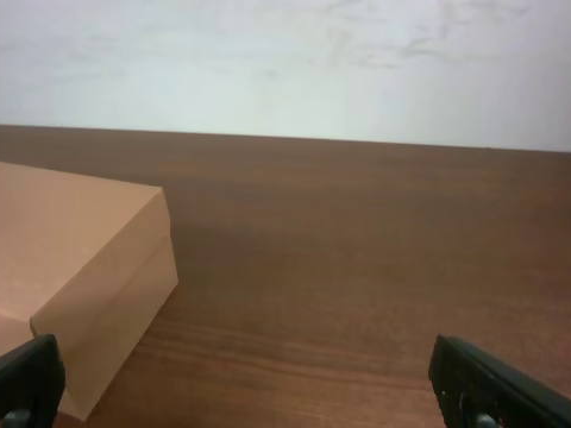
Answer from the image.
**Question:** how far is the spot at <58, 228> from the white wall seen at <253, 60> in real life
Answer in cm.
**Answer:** 41.4 cm

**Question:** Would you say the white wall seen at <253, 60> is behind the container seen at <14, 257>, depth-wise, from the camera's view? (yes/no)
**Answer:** yes

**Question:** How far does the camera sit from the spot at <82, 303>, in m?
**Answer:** 0.211 m

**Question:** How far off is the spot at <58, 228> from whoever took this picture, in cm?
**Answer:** 23.6 cm

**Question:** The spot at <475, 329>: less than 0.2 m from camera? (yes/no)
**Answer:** no

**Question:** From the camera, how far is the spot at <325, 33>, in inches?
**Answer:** 21.1 in

